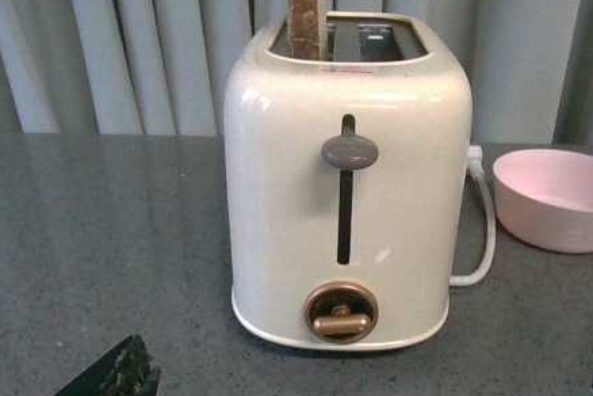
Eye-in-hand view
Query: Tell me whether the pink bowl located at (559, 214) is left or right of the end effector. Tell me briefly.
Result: The pink bowl? right.
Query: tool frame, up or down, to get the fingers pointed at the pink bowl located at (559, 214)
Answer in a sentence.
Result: Go down.
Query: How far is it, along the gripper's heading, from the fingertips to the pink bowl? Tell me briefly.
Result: 26.8cm more.
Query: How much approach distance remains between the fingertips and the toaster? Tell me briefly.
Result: 13.2cm more.
